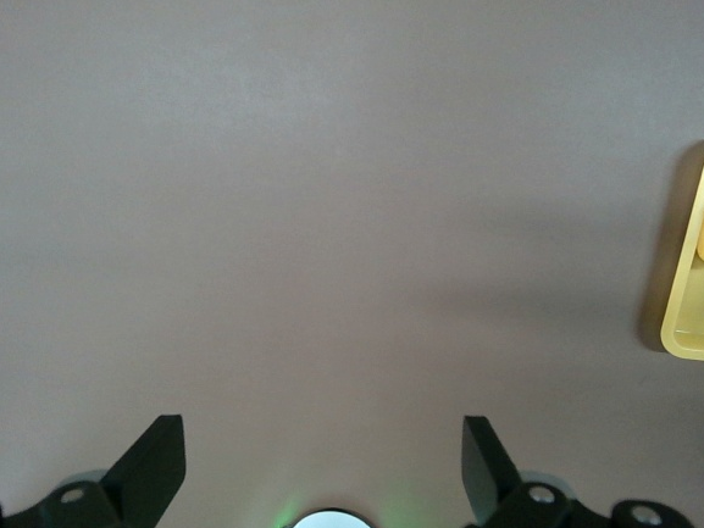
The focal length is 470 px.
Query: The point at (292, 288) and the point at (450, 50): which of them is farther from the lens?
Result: the point at (292, 288)
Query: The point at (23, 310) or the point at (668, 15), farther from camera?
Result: the point at (23, 310)
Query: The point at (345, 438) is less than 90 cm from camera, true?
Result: yep
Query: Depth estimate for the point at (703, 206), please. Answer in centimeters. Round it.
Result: 53 cm
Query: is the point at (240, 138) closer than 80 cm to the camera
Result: yep
